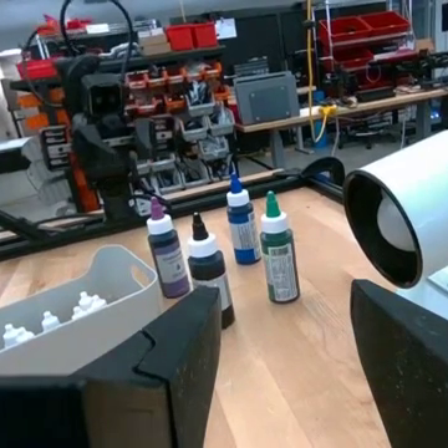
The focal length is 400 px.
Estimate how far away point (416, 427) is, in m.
0.073
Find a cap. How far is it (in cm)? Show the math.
Location: (275, 218)
Edge pixels: (275, 194), (275, 233)
Size in the image = 233 - 194 = 39 px
Actual size ≈ 3.9 cm
Depth = focal length · actual size / size in the image = 400 · 3.9 / 39 = 40.0 cm
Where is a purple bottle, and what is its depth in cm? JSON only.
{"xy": [164, 242], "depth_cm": 45.8}
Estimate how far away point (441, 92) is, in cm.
269.2
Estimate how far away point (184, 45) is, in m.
2.082
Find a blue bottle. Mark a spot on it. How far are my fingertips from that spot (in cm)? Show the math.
Where the fingertips would meet: pixel (288, 293), depth ≈ 10.9 cm
Blue bottle: pixel (239, 205), depth ≈ 50.5 cm
Forward = object depth - fingertip depth = 50.5 - 10.9 = 39.6 cm
Right of the fingertips ≈ -2.3 cm
Down from the fingertips ≈ -4.2 cm
Straight-line distance = √(forward² + right² + down²) = √(39.6² + (-2.3)² + (-4.2)²) = 39.9 cm
